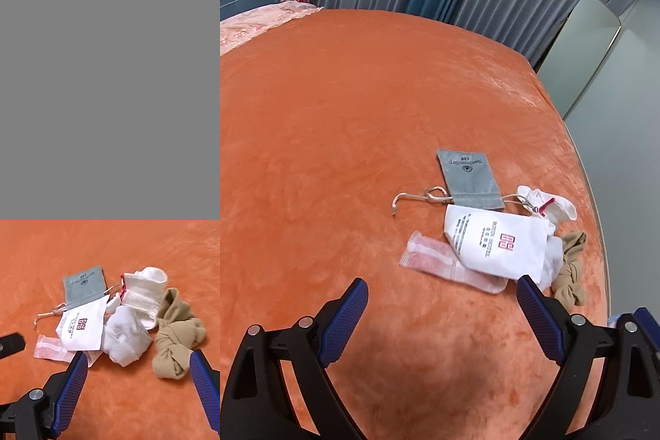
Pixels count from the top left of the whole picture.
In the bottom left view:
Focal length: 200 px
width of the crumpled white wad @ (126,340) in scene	5.5 cm.
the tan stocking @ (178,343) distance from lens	21.5 cm.
